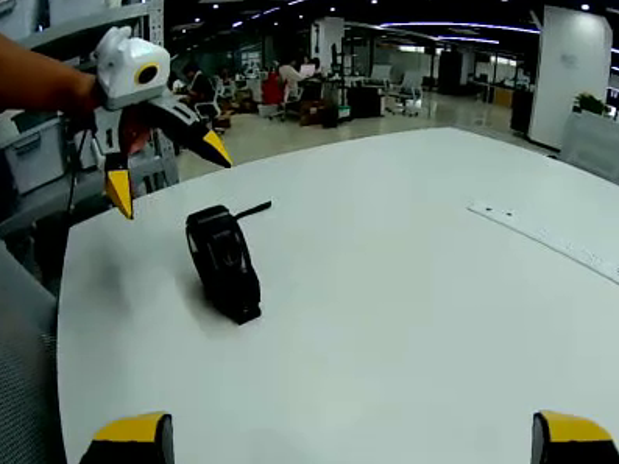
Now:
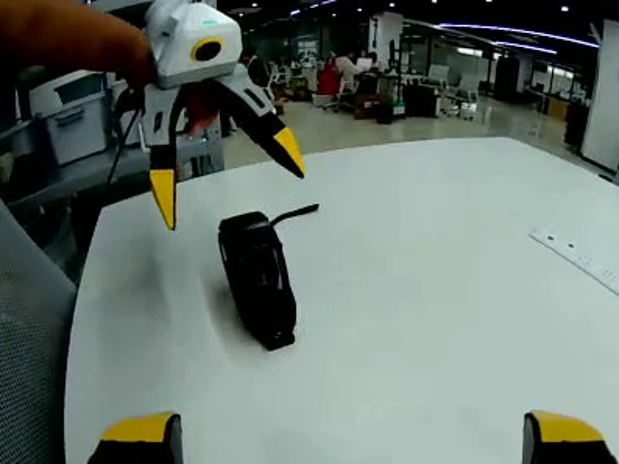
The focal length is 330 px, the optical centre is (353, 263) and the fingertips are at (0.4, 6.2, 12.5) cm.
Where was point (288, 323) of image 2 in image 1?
[253, 300]
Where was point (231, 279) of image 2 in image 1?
[200, 270]
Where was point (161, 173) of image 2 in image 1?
[117, 173]
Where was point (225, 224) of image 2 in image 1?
[191, 218]
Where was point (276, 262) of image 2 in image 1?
[239, 244]
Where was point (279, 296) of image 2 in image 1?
[244, 279]
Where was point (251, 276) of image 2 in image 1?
[218, 258]
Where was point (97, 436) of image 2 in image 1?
[89, 437]
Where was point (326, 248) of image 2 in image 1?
[282, 239]
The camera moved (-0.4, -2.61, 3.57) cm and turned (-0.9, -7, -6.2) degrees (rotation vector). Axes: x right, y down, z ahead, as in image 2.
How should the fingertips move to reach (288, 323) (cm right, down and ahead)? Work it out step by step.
Same point in image 1: (253, 300)
Lens distortion: small
Without the rotation = (253, 300) rotated by (0.9, 7, 6.2) degrees = (293, 285)
Disparity in y = 285 - 323 = -38 px
Pixels from centre = 285 - 263 = 22 px
Depth = (focal length * move down - pixels from centre * move ahead) / disparity = (330 * (-2.61) - 22 * 3.57) / (-38) = (-861.3 - 78.54) / (-38) = -939.84 / (-38) = 24.7 cm
Right of the camera ~ -5.0 cm
Down from the camera ~ 4.6 cm
From the fingertips = (right, down, depth) - fingertips = (-5.0, 4.6, 24.7) - (0.4, 6.2, 12.5) = (-5.4, -1.6, 12.2) cm
Between the fingers? no
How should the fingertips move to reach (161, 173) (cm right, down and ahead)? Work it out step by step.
Same point in image 1: (117, 173)
Lens distortion: too large to triangulate
Depth ~ 22.5 cm
Right of the camera ~ -15.3 cm
Down from the camera ~ -7.2 cm
From the fingertips = (right, down, depth) - fingertips = (-15.3, -7.2, 22.5) - (0.4, 6.2, 12.5) = (-15.7, -13.4, 10.0) cm
Between the fingers? no
